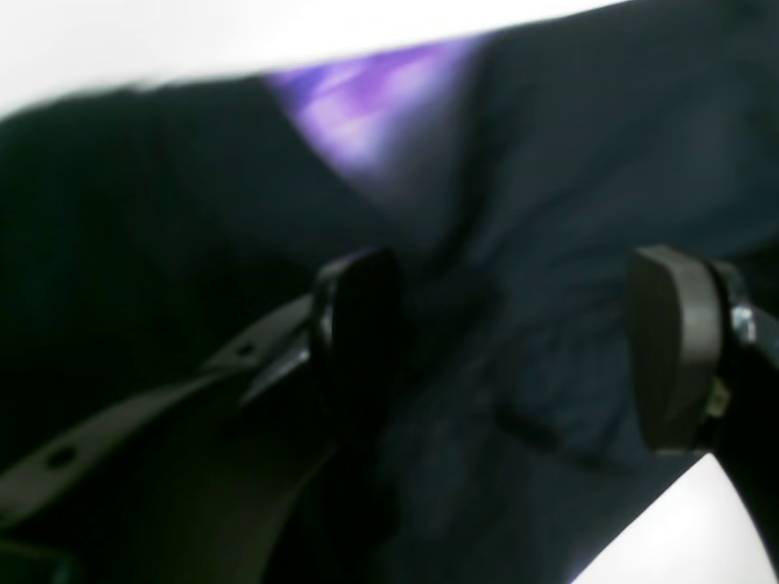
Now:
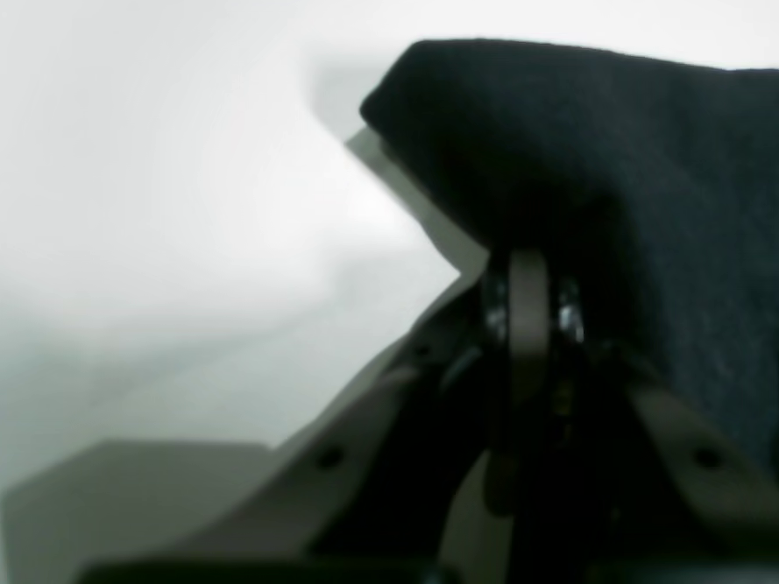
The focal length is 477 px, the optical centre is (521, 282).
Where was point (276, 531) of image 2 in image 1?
on the gripper
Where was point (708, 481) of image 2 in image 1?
on the gripper
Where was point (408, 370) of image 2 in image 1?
on the gripper
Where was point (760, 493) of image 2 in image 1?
on the gripper
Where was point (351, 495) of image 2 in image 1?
on the gripper
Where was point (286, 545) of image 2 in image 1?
on the gripper
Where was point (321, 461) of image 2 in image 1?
on the gripper
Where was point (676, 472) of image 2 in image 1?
on the gripper
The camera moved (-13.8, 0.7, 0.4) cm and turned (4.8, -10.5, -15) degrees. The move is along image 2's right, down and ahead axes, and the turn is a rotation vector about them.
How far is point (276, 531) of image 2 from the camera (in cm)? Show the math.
In image 1: it moves with the camera, so can't triangulate
Depth by eye ≈ 5.2 cm
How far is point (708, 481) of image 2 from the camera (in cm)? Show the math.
In image 1: it moves with the camera, so can't triangulate
Depth by eye ≈ 5.9 cm
